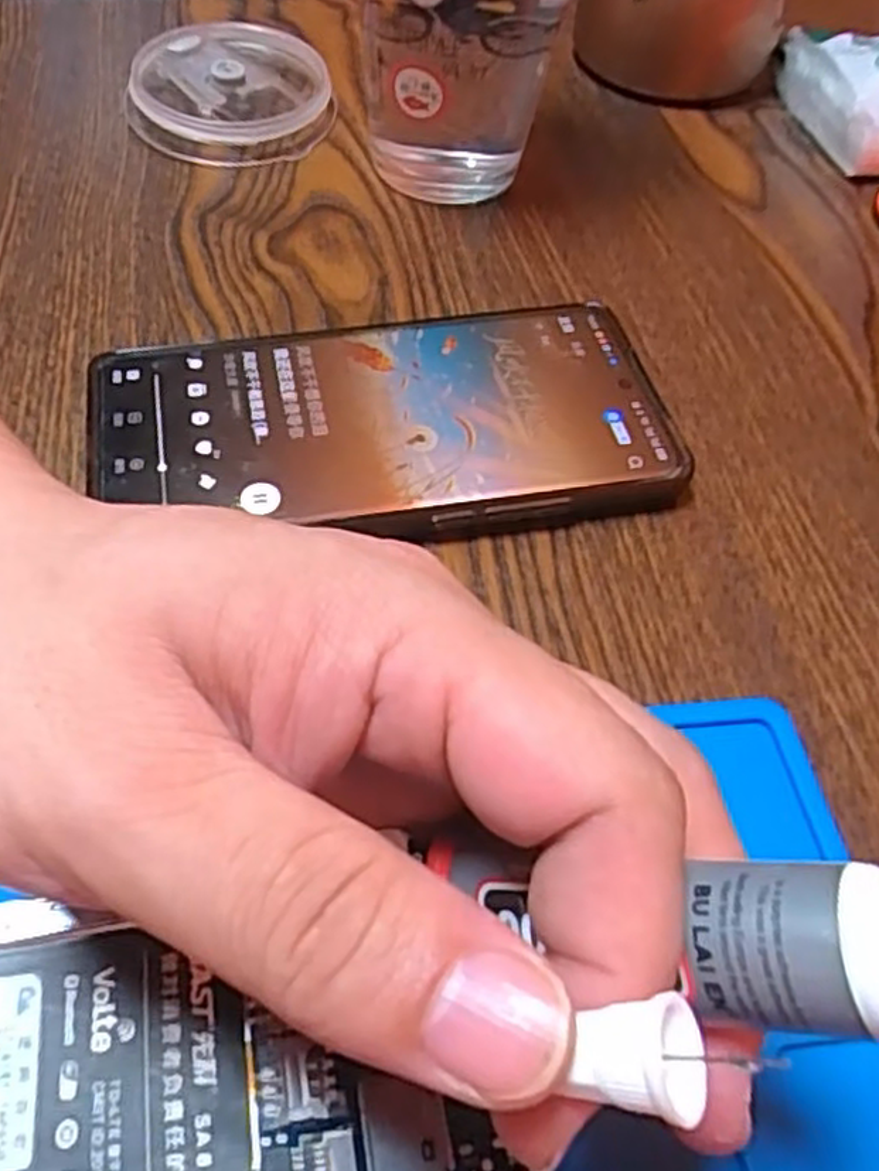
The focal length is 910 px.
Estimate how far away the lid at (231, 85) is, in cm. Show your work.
Endpoints: (126, 94), (334, 94)
Physical size ≈ 8.5 cm
Size in pixels = 334 - 126 = 208 px
Depth = focal length × physical size / size in pixels = 910 × 8.5 / 208 = 37.2 cm
